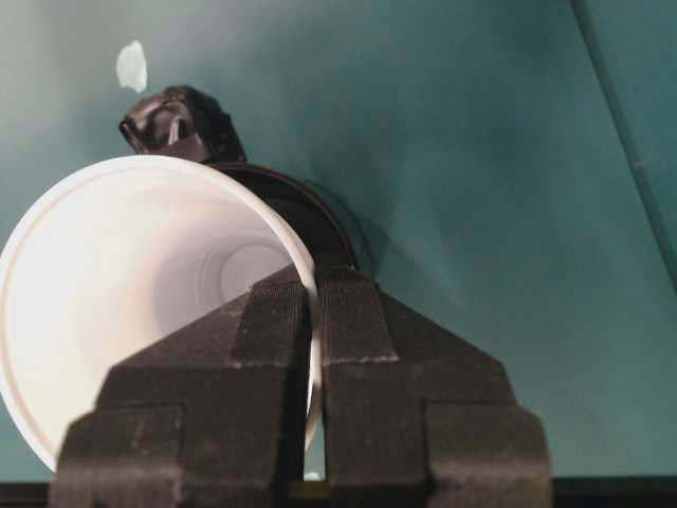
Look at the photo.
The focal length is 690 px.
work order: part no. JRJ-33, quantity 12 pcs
For the log: distance between the white paper cup near <136, 295> and pixel <255, 310>, in cm? Number only. Answer: 8.1
I need the actual distance from pixel <436, 86> to pixel <165, 94>, not the on-screen one. Use cm. Number only. Answer: 10.2
Tell me which of pixel <436, 86> and the white paper cup near <136, 295> is more distant from the lens. Answer: pixel <436, 86>
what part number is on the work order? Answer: the part number is JRJ-33.
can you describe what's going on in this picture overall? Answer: a dark two-fingered gripper is holding the rim of a white cup, seen from above. behind the cup there's a round black object and a crumpled-looking shiny black thing. it all sits over a teal surface with a small pale mark on it.
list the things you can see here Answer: cup, gripper fingers, round black object, shiny black lump, teal surface
What distance separates pixel <255, 310> from the camera, in cm? Number only. Answer: 11.2
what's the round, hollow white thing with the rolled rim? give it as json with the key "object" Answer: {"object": "cup"}
